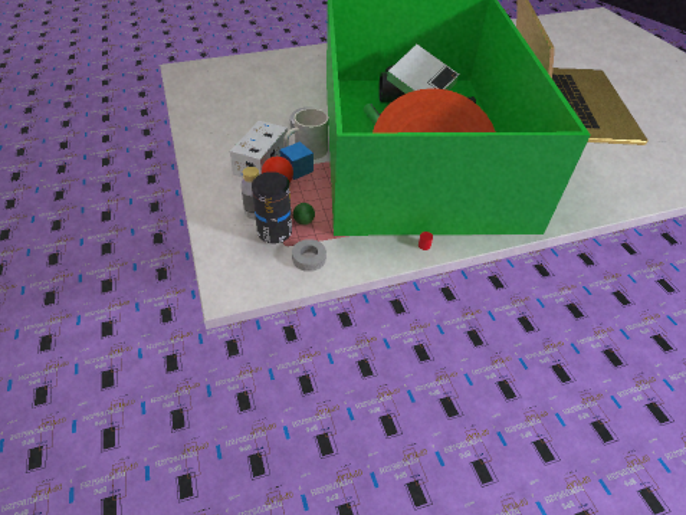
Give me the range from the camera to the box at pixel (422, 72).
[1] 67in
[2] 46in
2
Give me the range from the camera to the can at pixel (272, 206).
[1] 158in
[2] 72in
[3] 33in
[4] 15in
3
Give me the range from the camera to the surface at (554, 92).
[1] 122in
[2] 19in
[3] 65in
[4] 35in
4
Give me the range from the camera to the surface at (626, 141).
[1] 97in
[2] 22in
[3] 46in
3
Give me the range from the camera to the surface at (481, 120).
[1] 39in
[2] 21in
1
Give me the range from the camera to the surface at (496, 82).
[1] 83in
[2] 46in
2
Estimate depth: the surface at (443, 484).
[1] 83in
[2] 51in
2
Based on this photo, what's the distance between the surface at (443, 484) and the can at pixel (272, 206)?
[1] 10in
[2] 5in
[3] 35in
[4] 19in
3
